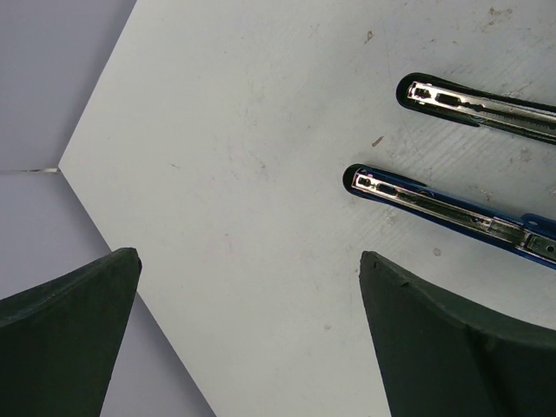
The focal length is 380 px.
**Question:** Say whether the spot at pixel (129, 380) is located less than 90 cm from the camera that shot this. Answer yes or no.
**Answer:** Yes

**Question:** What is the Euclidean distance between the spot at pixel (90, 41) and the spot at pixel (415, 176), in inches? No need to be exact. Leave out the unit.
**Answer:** 18

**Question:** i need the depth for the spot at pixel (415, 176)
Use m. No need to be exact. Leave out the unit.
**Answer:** 0.33

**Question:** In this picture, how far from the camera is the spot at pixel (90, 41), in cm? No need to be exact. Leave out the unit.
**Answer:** 49

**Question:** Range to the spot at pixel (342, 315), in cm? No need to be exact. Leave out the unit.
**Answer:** 38

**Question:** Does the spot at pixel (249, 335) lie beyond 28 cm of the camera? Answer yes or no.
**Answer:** Yes

